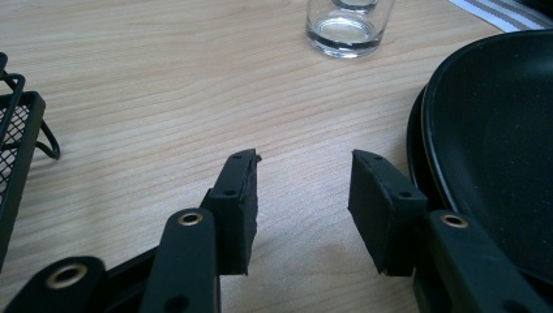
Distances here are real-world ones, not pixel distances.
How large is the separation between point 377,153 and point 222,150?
81 millimetres

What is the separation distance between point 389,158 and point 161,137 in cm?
12.1

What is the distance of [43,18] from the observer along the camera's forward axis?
0.231 meters

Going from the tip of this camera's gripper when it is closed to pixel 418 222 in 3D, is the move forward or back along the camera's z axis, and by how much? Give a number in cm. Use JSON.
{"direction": "back", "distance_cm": 4.4}

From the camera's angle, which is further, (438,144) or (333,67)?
(333,67)

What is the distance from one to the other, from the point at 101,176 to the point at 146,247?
0.153ft

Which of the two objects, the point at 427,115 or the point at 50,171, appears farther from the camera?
the point at 50,171

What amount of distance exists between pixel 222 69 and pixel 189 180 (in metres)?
0.091

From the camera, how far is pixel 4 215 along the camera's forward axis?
0.088 metres

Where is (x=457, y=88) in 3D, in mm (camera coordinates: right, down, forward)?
(86, -33, 134)

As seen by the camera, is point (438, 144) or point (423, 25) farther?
point (423, 25)

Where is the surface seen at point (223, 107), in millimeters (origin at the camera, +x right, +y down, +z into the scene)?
(-32, -30, 168)

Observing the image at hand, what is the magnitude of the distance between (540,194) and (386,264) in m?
0.088

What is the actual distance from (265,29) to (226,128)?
0.114 m

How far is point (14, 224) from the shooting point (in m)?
0.119

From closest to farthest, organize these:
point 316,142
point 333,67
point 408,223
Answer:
1. point 408,223
2. point 316,142
3. point 333,67

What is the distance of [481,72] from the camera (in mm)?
147

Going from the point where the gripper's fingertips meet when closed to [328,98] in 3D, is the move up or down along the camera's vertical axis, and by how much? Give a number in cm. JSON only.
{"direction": "up", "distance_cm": 4.4}

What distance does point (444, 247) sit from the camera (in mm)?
57

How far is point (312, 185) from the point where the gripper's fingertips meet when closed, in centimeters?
2.4

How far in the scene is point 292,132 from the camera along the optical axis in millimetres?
157

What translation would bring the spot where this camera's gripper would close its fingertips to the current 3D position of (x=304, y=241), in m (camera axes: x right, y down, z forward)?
(0.002, 0.028, 0.004)

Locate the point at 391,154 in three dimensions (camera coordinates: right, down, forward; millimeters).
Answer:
(60, -2, 149)

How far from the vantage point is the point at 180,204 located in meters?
0.127

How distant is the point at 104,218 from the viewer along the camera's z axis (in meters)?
0.122

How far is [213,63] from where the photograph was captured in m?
0.197

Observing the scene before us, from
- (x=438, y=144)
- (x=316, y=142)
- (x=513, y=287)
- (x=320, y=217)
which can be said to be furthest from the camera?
(x=316, y=142)
